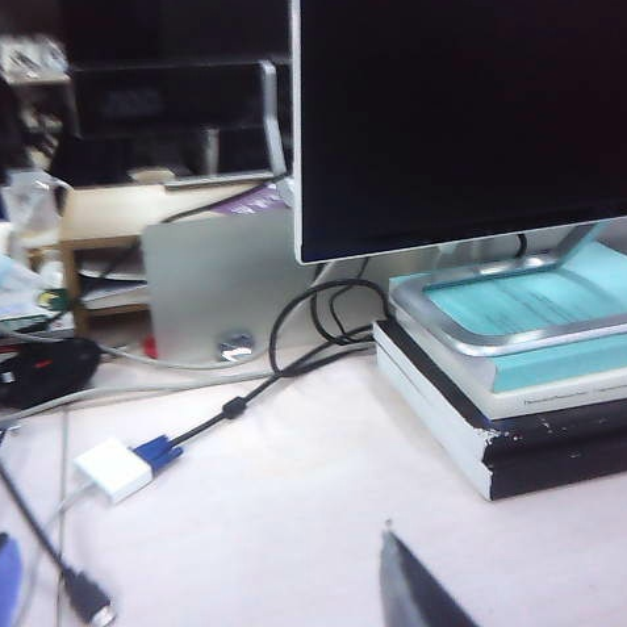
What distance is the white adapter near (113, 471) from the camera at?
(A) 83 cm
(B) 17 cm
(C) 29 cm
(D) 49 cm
(D) 49 cm
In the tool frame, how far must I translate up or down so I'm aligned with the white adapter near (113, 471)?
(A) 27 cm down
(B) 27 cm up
(A) 27 cm down
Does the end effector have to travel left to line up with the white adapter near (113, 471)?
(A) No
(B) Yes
(B) Yes
